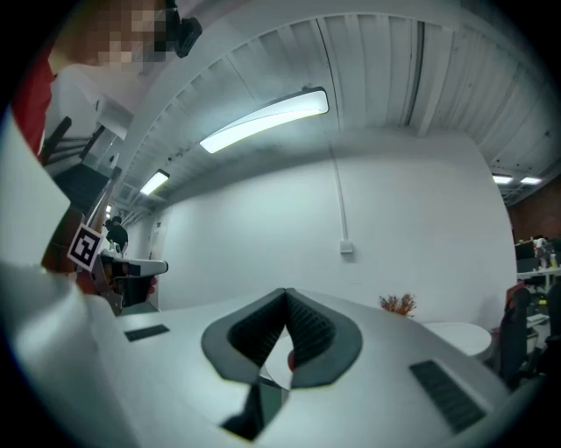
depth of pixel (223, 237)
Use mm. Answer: 1404 millimeters
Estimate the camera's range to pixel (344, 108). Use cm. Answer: 99.9 centimeters
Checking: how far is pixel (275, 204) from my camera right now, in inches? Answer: 50.2 inches
